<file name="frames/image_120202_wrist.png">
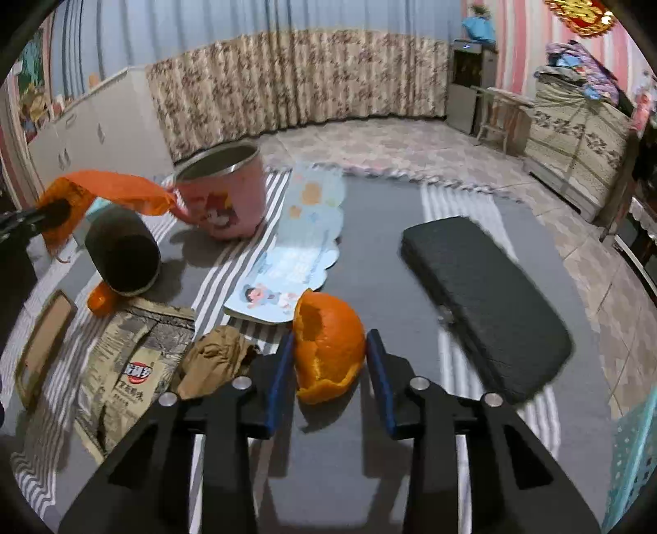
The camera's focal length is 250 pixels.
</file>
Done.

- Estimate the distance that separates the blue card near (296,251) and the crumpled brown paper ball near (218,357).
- 4.5 inches
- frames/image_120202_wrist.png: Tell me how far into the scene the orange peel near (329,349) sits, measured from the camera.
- 4.1 inches
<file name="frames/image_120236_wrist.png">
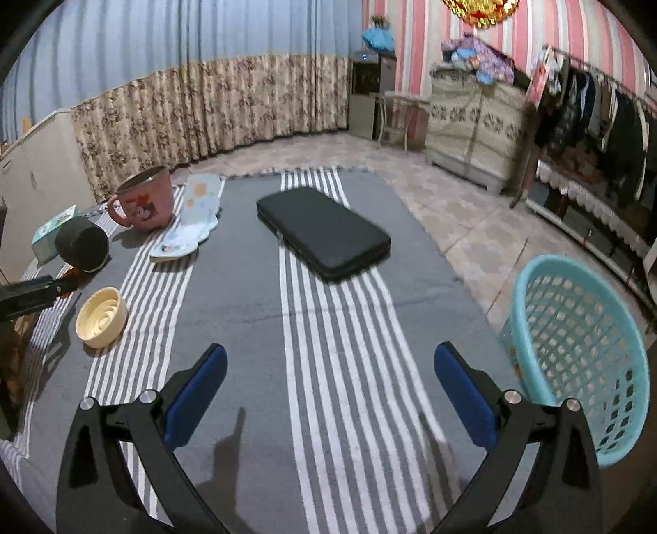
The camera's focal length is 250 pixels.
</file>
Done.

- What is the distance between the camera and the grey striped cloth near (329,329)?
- 7.0 inches
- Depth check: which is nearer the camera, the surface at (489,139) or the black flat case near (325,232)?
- the black flat case near (325,232)
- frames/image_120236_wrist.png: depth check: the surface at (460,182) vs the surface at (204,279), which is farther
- the surface at (460,182)
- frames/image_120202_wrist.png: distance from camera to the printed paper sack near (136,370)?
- 4.1 inches
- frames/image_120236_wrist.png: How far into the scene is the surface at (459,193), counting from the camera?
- 60.0 inches
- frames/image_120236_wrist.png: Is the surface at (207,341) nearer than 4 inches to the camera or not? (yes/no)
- no
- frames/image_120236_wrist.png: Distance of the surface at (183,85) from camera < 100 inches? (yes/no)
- yes
